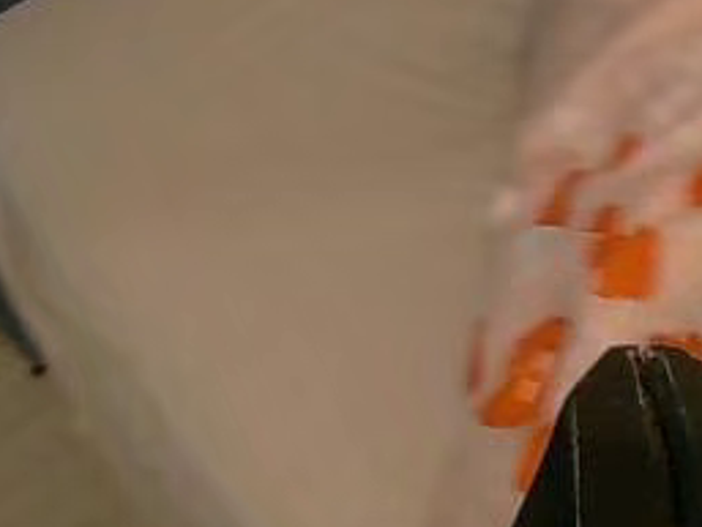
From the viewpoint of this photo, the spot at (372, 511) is 469 millimeters away.
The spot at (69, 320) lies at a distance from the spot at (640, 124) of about 352 millimeters.
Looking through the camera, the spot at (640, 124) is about 385 millimeters away.
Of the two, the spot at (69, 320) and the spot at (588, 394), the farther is the spot at (69, 320).
